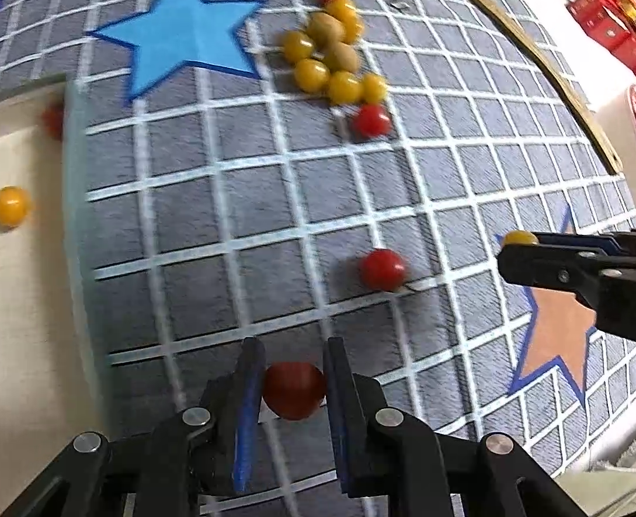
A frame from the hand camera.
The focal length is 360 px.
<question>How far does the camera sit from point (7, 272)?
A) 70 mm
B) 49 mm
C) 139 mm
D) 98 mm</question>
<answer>C)</answer>
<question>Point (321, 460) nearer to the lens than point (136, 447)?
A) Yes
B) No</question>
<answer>B)</answer>
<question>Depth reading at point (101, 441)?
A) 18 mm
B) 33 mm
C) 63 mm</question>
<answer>C)</answer>
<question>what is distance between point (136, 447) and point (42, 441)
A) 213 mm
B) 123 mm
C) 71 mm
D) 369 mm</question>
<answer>B)</answer>
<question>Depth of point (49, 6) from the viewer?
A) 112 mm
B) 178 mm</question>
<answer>B)</answer>
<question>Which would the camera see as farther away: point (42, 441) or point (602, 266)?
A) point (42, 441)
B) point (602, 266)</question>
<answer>A)</answer>
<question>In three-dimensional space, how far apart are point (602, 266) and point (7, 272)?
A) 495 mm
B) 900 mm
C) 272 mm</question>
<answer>C)</answer>
